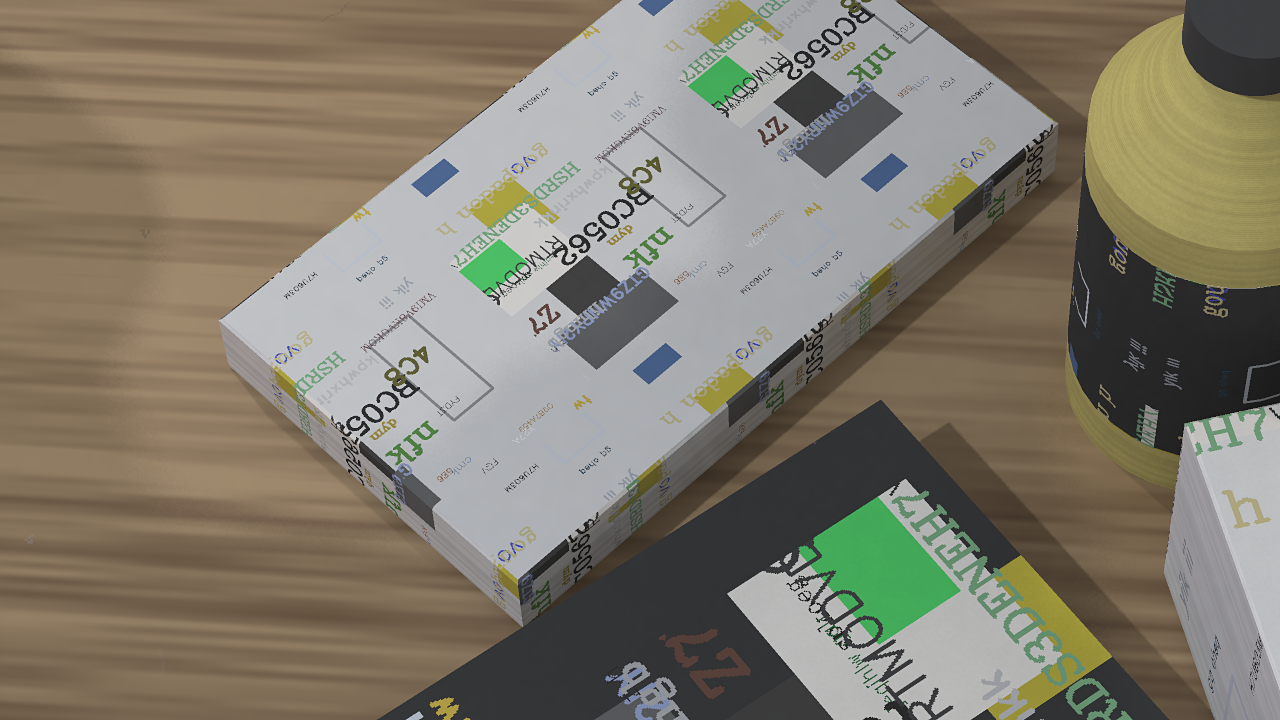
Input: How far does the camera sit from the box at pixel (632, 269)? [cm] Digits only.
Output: 97.6
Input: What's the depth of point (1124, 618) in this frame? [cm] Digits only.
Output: 94.3
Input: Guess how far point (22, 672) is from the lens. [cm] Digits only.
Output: 94.6
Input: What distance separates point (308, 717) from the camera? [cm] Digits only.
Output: 93.7
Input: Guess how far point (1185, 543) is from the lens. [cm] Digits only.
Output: 91.9
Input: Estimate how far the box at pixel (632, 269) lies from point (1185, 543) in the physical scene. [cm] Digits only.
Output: 15.1
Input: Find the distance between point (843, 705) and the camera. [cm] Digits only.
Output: 90.8
